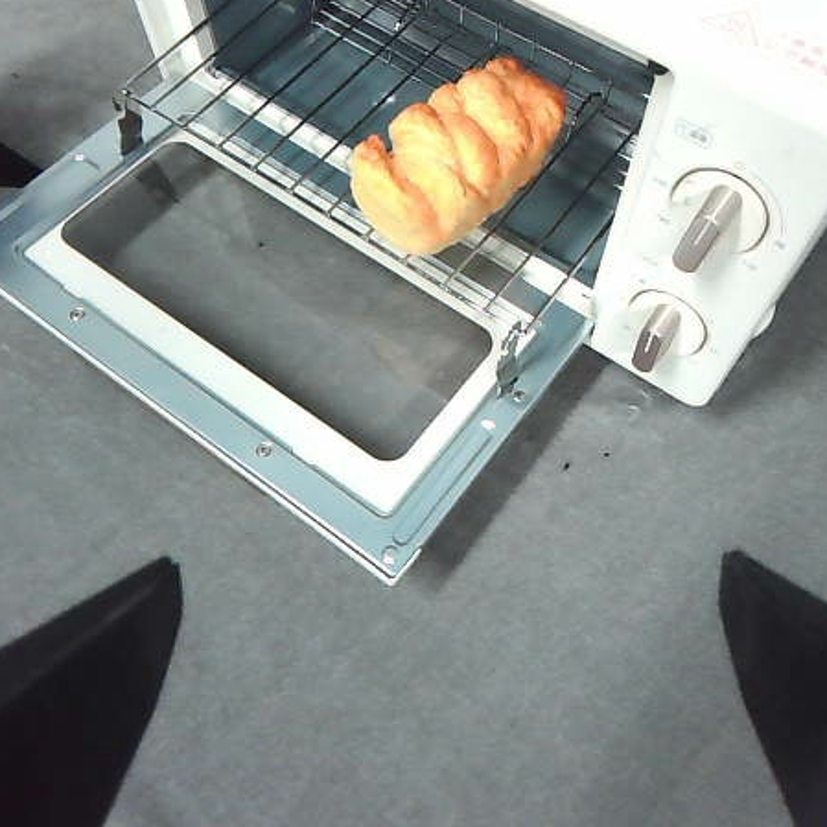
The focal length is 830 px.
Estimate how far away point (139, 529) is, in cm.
40.4
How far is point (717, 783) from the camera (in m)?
0.35
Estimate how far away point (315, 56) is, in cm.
52.1
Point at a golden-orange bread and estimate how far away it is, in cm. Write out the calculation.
Position in the image: (466, 146)
Opposite edges: (370, 221), (550, 83)
Span in pixels = sqrt((550 - 370)^2 + (221 - 83)^2) = 227 px
Physical span ≈ 10.8 cm
Distance from the camera = focal length * physical span / span in pixels = 830 * 10.8 / 227 = 39.5 cm
